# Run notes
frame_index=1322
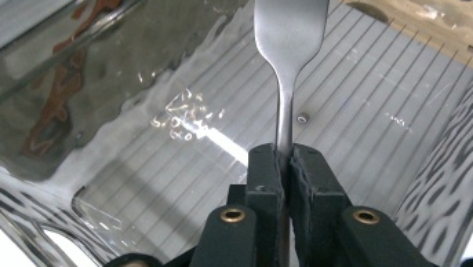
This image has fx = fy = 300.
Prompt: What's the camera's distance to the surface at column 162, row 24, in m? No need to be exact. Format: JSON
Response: {"answer_m": 0.17}

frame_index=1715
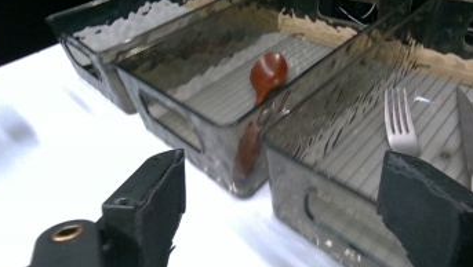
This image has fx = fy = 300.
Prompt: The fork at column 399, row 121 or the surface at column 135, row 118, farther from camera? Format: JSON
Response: {"answer": "surface at column 135, row 118"}

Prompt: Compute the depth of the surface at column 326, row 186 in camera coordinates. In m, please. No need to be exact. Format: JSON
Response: {"answer_m": 0.15}

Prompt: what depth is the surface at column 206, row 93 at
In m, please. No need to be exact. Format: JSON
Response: {"answer_m": 0.35}

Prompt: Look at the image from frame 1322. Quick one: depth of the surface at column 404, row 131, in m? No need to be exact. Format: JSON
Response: {"answer_m": 0.18}

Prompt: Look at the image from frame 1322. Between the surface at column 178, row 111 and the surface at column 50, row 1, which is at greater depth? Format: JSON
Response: {"answer": "surface at column 50, row 1"}

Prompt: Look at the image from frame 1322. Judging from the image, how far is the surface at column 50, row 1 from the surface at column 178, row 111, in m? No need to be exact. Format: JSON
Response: {"answer_m": 0.15}

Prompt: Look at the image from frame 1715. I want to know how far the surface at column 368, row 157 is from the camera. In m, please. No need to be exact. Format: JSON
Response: {"answer_m": 0.24}

